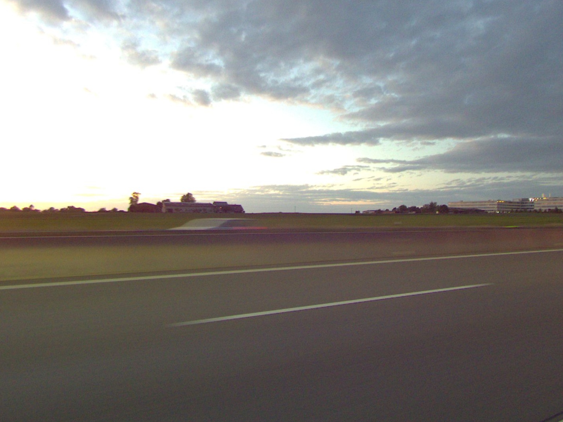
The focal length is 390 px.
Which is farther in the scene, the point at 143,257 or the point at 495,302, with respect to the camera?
the point at 143,257

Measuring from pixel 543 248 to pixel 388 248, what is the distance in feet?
28.1

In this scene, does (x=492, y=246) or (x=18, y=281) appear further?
(x=492, y=246)

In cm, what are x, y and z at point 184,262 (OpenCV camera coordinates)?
(-234, 120, 941)

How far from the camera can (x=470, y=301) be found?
21.9 feet

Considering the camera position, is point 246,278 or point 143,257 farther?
point 143,257

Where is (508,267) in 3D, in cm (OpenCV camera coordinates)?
(632, 151, 1090)

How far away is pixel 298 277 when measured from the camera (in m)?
8.62

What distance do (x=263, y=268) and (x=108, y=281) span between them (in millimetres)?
3594

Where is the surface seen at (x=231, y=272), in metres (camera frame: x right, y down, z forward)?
(-1.17, 1.39, 9.16)

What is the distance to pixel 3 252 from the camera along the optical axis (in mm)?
7725

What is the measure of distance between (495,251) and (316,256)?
8480mm

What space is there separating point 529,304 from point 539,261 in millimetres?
7139

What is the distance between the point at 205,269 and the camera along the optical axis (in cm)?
946

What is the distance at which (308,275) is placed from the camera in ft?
29.1

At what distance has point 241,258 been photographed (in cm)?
1018

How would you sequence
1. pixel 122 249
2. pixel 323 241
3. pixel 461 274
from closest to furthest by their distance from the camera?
pixel 122 249 < pixel 461 274 < pixel 323 241

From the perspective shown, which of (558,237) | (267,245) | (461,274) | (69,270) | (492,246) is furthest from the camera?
(558,237)

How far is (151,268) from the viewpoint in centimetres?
900

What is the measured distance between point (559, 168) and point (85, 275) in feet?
38.5

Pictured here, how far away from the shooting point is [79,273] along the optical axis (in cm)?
821

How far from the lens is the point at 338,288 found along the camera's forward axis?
24.8 feet

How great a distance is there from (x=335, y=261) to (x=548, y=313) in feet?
19.7
